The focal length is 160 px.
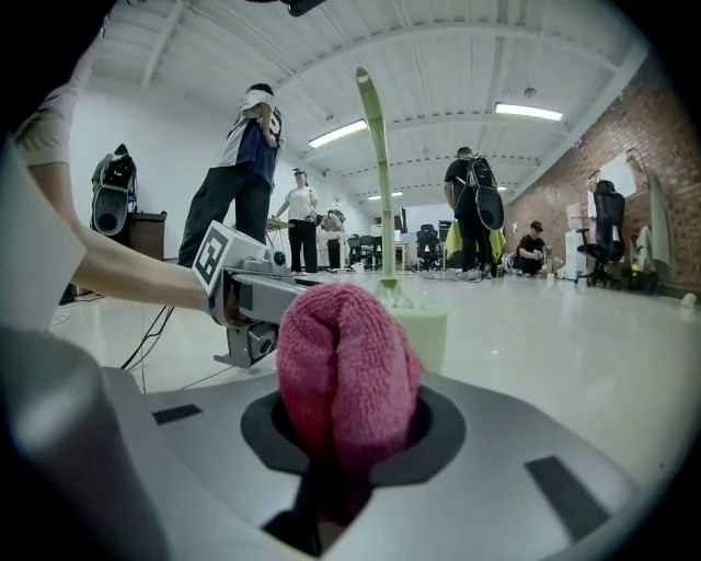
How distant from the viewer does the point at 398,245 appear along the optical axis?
4746 mm

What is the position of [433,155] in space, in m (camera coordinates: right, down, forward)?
(1.966, -3.165, 3.369)

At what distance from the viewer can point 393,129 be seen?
8.176 ft

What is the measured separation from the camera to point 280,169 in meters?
2.999

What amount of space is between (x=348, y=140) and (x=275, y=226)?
2.510m

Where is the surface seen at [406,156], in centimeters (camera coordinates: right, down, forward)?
(131.8, -318.8, 357.1)

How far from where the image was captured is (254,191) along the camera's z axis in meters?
0.848

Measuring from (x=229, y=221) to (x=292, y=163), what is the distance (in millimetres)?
2173

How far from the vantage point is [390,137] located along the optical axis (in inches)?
114.77

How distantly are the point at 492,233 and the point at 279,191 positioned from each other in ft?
12.658

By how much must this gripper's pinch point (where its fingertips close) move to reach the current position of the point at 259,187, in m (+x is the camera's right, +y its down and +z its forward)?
(-0.596, -0.622, 0.753)

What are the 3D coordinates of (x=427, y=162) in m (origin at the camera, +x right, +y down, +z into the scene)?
(1.947, -3.164, 3.704)

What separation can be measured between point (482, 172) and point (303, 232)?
2.471 m

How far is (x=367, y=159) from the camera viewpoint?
12.473 feet

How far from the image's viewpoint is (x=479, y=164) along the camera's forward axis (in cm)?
127.4

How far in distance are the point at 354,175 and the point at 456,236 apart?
13.270ft

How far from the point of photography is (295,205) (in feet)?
7.852

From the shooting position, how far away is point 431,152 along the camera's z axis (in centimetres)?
328.8

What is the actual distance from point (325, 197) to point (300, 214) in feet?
8.082
